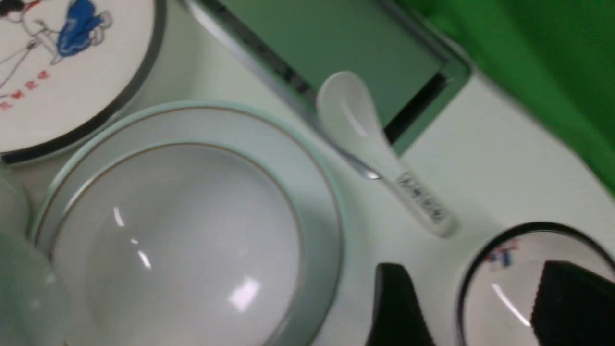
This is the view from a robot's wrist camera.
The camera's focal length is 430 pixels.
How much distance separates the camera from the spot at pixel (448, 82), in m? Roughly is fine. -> Approx. 0.32 meters
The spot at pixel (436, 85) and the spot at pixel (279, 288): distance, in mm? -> Approx. 184 millimeters
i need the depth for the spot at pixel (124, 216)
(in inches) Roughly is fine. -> Approx. 10 inches
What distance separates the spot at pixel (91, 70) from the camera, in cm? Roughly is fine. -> Approx. 28 centimeters
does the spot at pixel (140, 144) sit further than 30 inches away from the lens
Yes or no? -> No
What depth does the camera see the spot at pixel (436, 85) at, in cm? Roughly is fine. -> Approx. 32 centimeters
